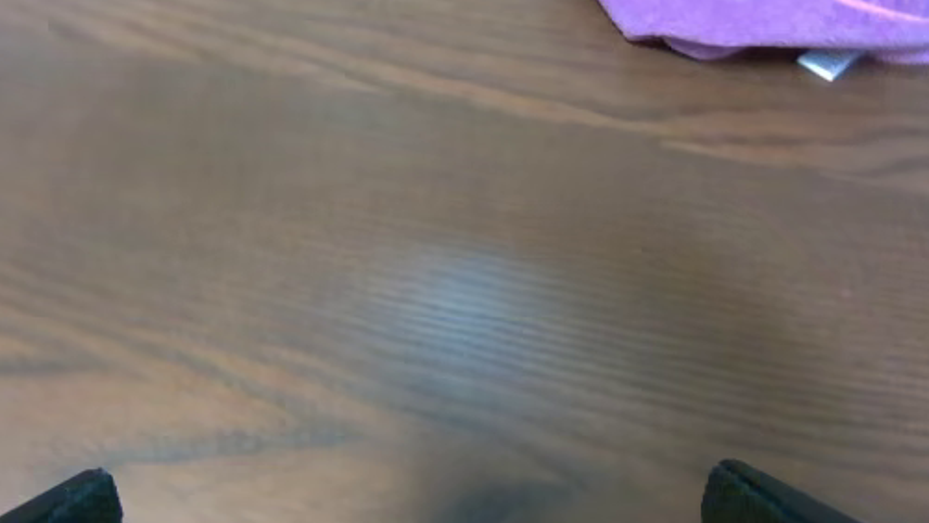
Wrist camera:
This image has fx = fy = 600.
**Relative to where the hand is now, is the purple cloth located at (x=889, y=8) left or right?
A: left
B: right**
B

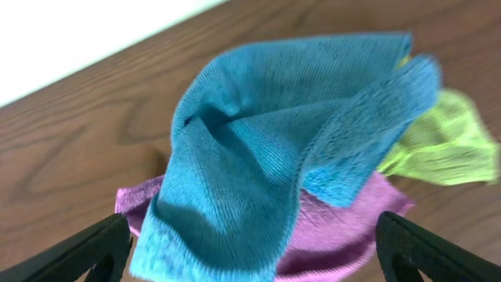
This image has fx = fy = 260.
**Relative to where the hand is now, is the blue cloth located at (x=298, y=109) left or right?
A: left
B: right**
B

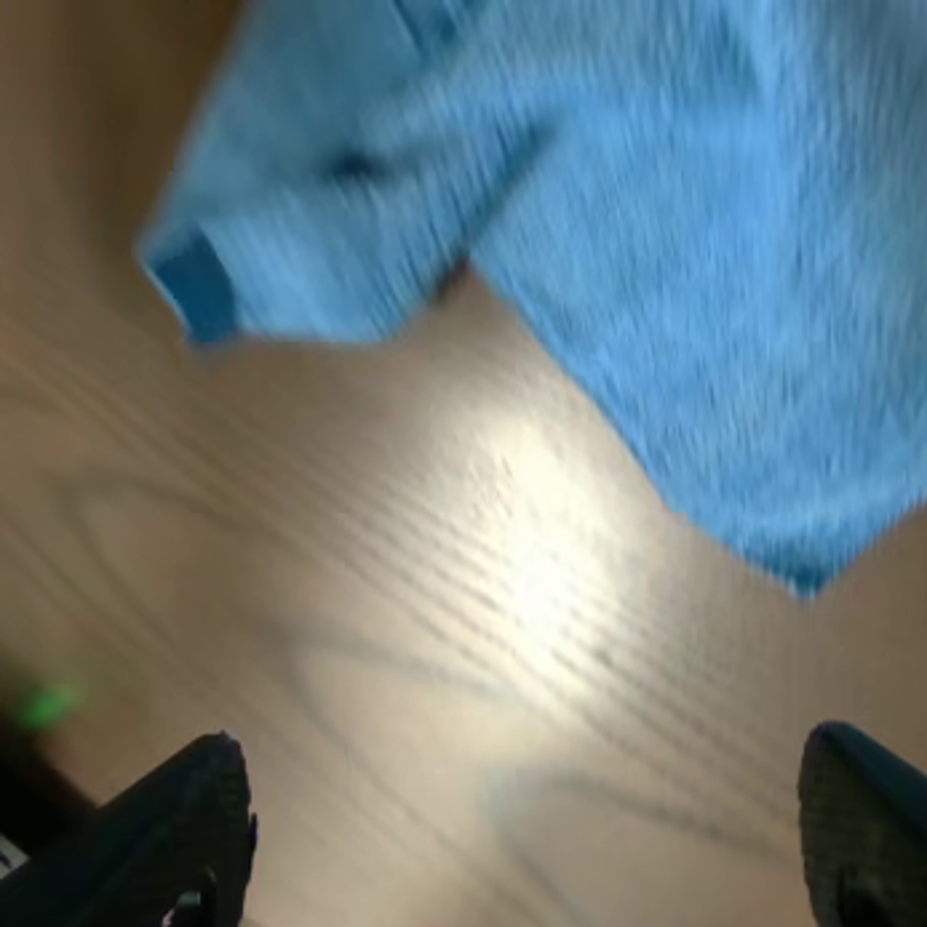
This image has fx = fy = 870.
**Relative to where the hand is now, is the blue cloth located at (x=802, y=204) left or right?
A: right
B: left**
A

